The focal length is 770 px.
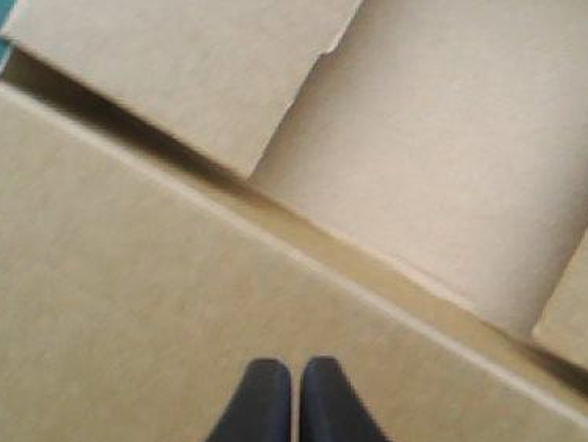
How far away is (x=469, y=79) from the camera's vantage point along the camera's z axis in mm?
354

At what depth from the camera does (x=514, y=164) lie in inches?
13.69

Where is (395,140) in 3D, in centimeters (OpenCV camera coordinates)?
(4.6, -3.6, 35.3)

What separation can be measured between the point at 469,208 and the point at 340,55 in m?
0.09

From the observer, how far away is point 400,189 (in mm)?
349

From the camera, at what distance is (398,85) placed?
0.36 meters

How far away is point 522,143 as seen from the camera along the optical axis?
0.35m

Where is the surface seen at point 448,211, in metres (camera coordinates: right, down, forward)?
(0.069, -0.004, 0.347)

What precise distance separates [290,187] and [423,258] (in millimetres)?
68

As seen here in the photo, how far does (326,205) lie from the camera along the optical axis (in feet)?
1.15

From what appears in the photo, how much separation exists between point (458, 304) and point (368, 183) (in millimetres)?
66

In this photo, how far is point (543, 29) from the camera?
35.5 cm

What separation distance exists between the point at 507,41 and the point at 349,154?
0.09 meters

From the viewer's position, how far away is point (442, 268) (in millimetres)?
343

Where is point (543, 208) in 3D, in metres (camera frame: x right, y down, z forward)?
(0.109, -0.006, 0.344)

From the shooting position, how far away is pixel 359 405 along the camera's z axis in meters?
0.10
